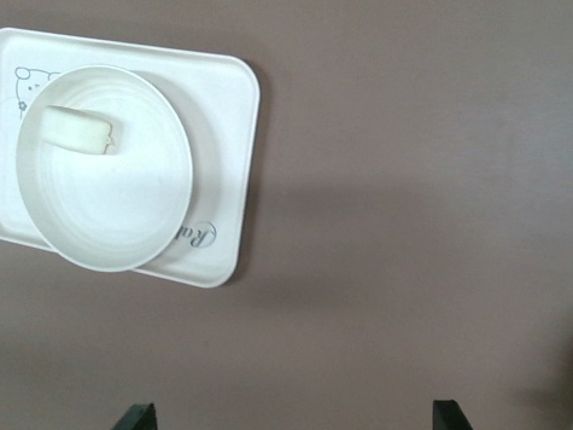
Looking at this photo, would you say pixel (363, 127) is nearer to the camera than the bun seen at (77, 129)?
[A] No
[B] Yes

[B] Yes

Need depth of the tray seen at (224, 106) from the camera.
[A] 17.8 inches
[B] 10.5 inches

[A] 17.8 inches

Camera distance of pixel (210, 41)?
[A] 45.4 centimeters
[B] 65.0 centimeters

[A] 45.4 centimeters

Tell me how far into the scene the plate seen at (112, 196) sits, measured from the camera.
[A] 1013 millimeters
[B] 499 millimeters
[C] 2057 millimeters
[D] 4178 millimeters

[B] 499 millimeters

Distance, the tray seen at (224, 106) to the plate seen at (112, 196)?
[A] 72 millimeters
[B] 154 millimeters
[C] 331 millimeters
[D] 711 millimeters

[B] 154 millimeters

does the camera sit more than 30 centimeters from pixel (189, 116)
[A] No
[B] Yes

[B] Yes

